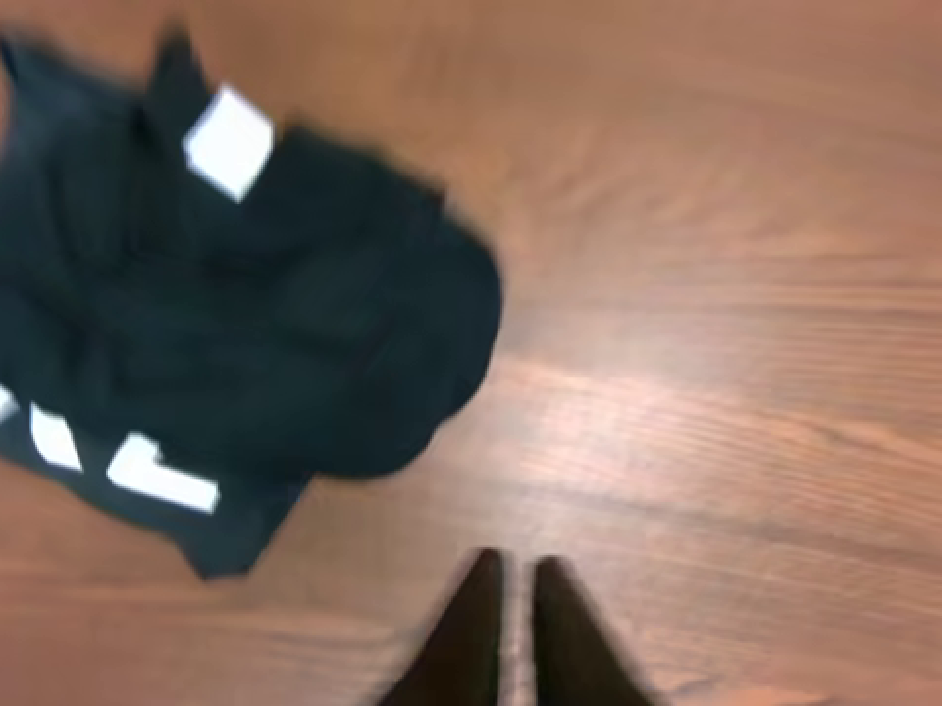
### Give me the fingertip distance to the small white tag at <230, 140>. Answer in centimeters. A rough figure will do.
approx. 26 cm

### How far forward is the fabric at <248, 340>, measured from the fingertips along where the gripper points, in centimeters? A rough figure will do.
approx. 21 cm

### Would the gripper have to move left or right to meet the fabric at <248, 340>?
left

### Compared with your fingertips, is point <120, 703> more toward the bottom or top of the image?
bottom

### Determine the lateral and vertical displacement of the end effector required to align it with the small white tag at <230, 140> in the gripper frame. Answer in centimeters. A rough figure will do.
left: 13 cm; up: 3 cm

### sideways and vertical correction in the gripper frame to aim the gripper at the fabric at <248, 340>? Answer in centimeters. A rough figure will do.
left: 13 cm; down: 6 cm

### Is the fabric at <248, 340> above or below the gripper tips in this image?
above

